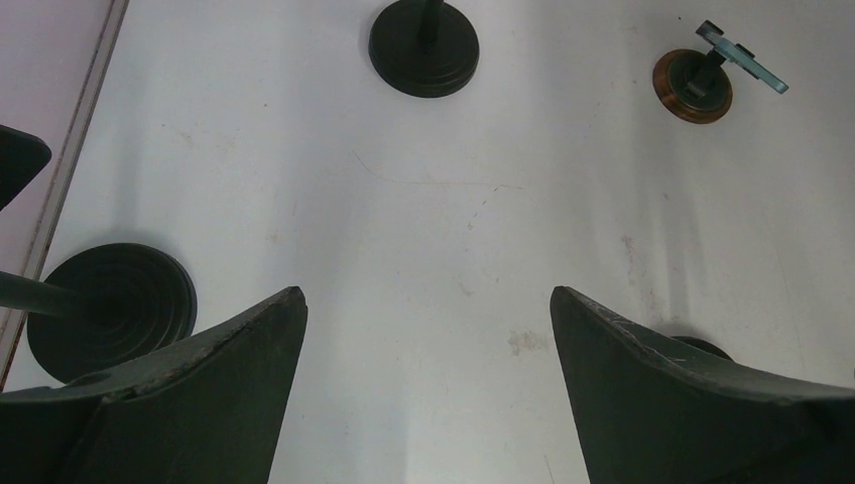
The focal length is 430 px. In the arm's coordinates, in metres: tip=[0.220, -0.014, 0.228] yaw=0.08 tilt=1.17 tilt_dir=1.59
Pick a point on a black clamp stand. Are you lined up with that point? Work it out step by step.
Black clamp stand: pixel (422, 42)
Where the gripper would land if lowered vertically: (392, 339)
Offset right in the picture: about 0.025 m
Offset up in the picture: about 0.288 m
Picture right, in the arm's axes = (cos(yaw), sin(yaw)) = (cos(0.08), sin(0.08)) = (0.997, 0.080)
Picture up, in the arm's axes = (-sin(yaw), cos(yaw)) = (-0.080, 0.997)
Move = offset right * picture right + offset up * picture up = 0.025 * (0.997, 0.080) + 0.288 * (-0.080, 0.997) = (0.002, 0.289) m
Target = tip + move = (0.220, -0.014) + (0.002, 0.289) = (0.222, 0.275) m
Distance to move = sqrt(0.002^2 + 0.289^2) = 0.289 m
Lined up (within 0.02 m)? 0.289 >= 0.02, so no
